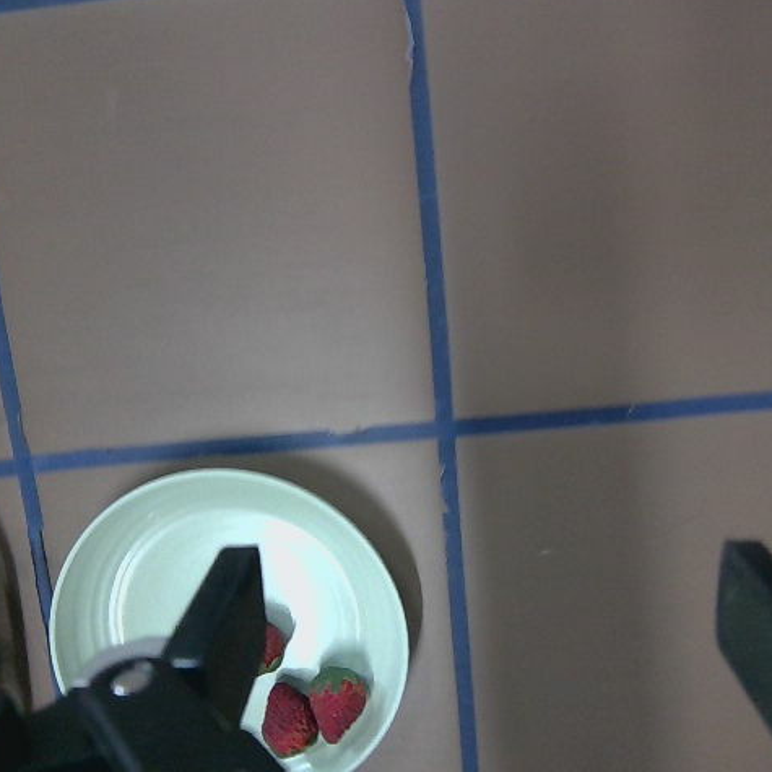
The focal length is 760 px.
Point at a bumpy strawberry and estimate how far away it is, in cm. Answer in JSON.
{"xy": [340, 689], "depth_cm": 40.8}
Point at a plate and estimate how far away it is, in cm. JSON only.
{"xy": [137, 564], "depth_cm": 42.5}
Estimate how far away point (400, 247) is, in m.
0.396
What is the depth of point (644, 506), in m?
0.414
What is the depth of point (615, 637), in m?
0.429
